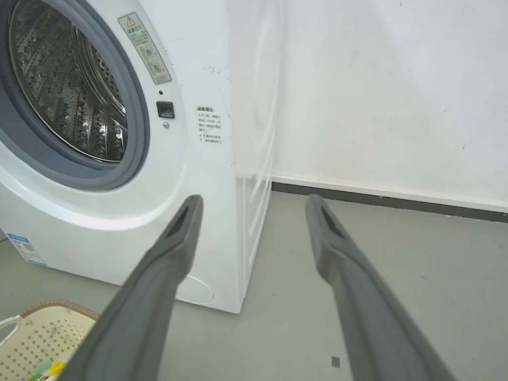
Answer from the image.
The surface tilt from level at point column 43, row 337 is 81°.
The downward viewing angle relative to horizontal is 37°.
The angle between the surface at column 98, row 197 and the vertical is 1°.
